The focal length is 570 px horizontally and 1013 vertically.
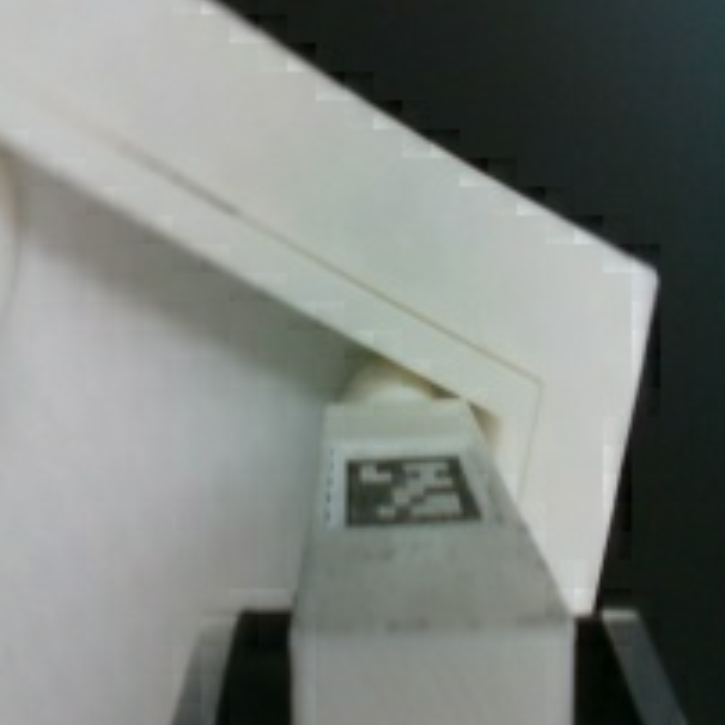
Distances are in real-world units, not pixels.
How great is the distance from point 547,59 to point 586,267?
0.128ft

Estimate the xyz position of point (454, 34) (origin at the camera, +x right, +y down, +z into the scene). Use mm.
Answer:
(23, -47, 144)

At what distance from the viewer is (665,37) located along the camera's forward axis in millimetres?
146

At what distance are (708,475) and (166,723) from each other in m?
0.155

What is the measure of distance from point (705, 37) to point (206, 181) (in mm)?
128

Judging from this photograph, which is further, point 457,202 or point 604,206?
point 604,206

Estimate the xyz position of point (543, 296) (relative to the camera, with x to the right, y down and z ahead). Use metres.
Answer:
(0.040, -0.008, 0.124)

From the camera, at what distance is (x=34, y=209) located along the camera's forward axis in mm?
146

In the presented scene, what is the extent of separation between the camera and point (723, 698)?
0.162 m

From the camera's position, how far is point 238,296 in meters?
0.149

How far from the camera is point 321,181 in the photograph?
0.121m

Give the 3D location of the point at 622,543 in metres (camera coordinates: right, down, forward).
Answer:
(0.072, 0.028, 0.157)

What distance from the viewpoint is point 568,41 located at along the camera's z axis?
0.476 ft

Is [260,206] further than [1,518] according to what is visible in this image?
No

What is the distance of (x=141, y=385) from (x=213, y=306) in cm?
2.2

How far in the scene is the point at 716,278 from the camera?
151 millimetres

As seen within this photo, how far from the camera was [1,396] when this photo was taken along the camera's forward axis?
0.150 meters

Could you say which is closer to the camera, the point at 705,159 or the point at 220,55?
the point at 220,55

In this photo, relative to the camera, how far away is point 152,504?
153 millimetres

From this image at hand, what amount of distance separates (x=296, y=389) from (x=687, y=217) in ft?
0.353

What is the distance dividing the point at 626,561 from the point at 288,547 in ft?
0.308
